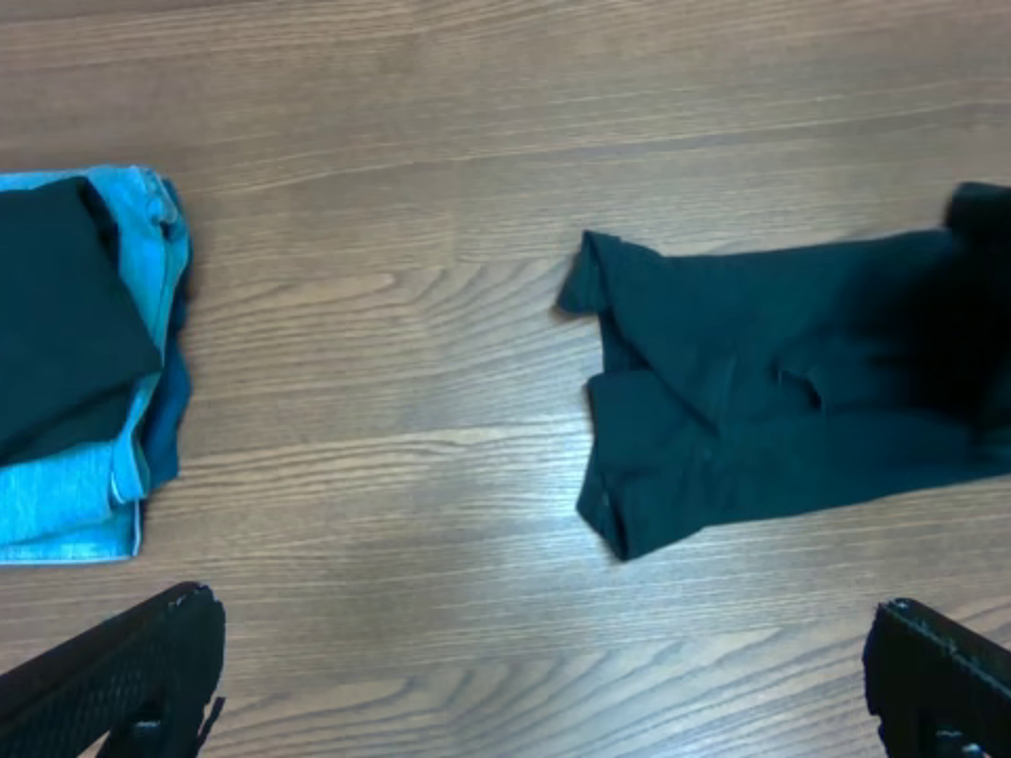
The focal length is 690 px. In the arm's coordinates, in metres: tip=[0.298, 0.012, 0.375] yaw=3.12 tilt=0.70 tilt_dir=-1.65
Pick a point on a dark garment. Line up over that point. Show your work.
Dark garment: at (15, 350)
Where the gripper would land: (521, 566)
Offset right in the picture ≈ -0.287 m
Offset up in the picture ≈ 0.117 m
Picture right, in the arm's axes = (cos(yaw), sin(yaw)) = (cos(3.12), sin(3.12)) = (-1.000, 0.022)
Picture up, in the arm's axes = (-sin(yaw), cos(yaw)) = (-0.022, -1.000)
Move = offset right × picture right + offset up × picture up = -0.287 × (-1.000, 0.022) + 0.117 × (-0.022, -1.000) = (0.284, -0.123) m
Target = tip + move = (0.298, 0.012) + (0.284, -0.123) = (0.582, -0.111) m
Length of the move = √(0.284² + (-0.123)²) = 0.309 m
Lined up to begin with (within 0.02 m)? 0.309 ≥ 0.02, so no
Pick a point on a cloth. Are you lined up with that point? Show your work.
Cloth: at (38, 512)
Where the gripper would land: (521, 566)
Offset right in the picture ≈ -0.290 m
Offset up in the picture ≈ 0.031 m
Picture right, in the arm's axes = (cos(yaw), sin(yaw)) = (cos(3.12), sin(3.12)) = (-1.000, 0.022)
Picture up, in the arm's axes = (-sin(yaw), cos(yaw)) = (-0.022, -1.000)
Move = offset right × picture right + offset up × picture up = -0.290 × (-1.000, 0.022) + 0.031 × (-0.022, -1.000) = (0.289, -0.037) m
Target = tip + move = (0.298, 0.012) + (0.289, -0.037) = (0.587, -0.025) m
Length of the move = √(0.289² + (-0.037)²) = 0.291 m
Lined up (within 0.02 m)? 0.291 ≥ 0.02, so no
